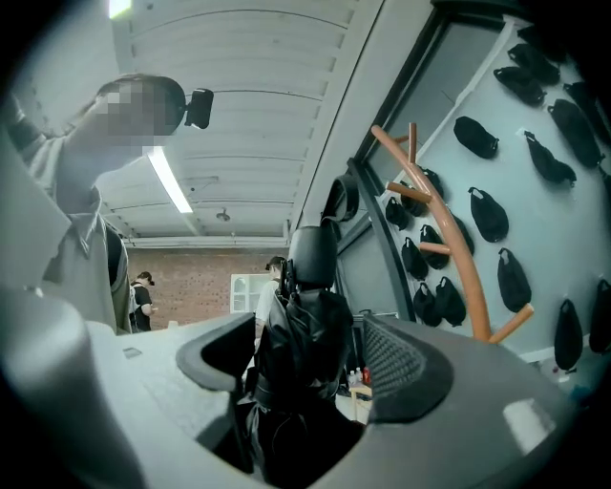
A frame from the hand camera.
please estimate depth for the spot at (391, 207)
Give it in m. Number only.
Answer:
0.93
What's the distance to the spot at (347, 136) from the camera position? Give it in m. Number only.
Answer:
1.13
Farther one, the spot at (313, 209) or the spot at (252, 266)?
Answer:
spot at (252, 266)
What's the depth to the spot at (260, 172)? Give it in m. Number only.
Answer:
1.74
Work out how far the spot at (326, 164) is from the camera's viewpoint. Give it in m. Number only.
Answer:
1.43
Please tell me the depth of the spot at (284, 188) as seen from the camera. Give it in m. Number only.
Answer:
2.07
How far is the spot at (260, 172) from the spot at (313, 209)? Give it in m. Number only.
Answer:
0.93
